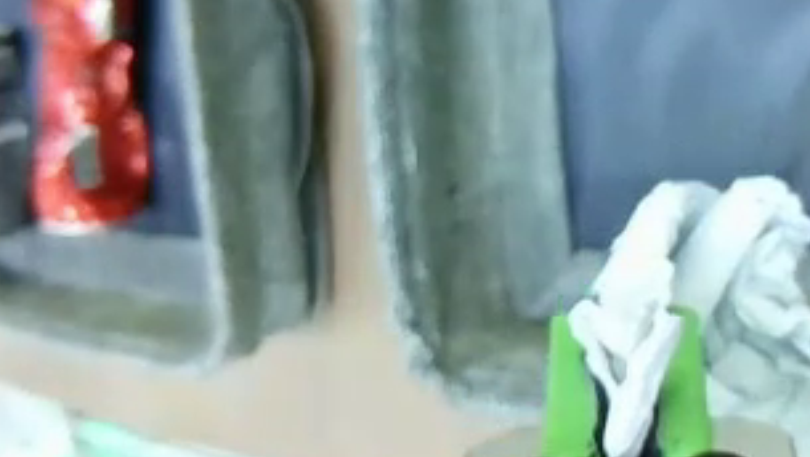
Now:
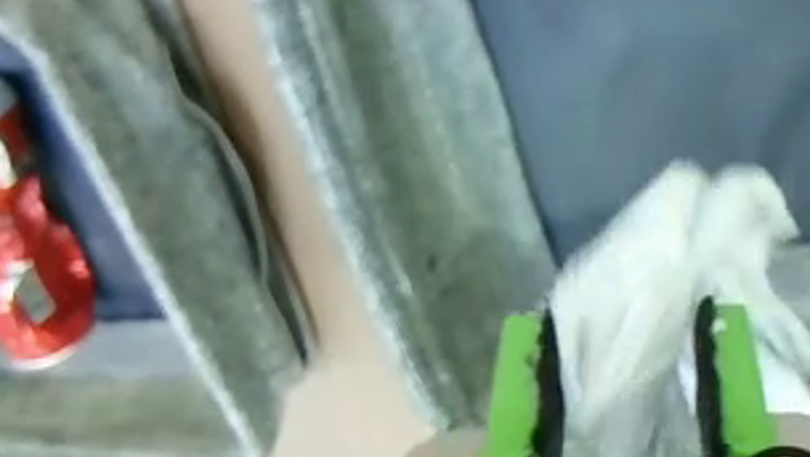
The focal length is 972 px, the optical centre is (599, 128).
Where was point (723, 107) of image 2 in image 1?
[758, 77]
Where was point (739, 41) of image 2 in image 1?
[781, 7]
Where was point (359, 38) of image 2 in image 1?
out of view
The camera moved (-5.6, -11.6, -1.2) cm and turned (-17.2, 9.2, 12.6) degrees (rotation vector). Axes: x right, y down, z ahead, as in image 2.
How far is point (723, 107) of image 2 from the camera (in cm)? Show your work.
In image 1: (758, 77)
Lens distortion: small
Corrected for the turn = (758, 77) rotated by (17.2, -9.2, -12.6) degrees = (557, -244)
Shift in y = -244 - 107 = -351 px
Pixels from centre = -244 - 128 = -372 px
Depth = (focal length × move down - pixels from centre × move ahead) / shift = (972 × (-11.6) - (-372) × (-1.2)) / (-351) = (-11275.2 - 446.4) / (-351) = -11721.6 / (-351) = 33.4 cm
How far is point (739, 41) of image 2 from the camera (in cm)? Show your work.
In image 1: (781, 7)
Lens distortion: small
Corrected for the turn = (781, 7) rotated by (17.2, -9.2, -12.6) degrees = (565, -328)
Shift in y = -328 - 41 = -369 px
Pixels from centre = -328 - 128 = -456 px
Depth = (focal length × move down - pixels from centre × move ahead) / shift = (972 × (-11.6) - (-456) × (-1.2)) / (-369) = (-11275.2 - 547.2) / (-369) = -11822.4 / (-369) = 32.0 cm
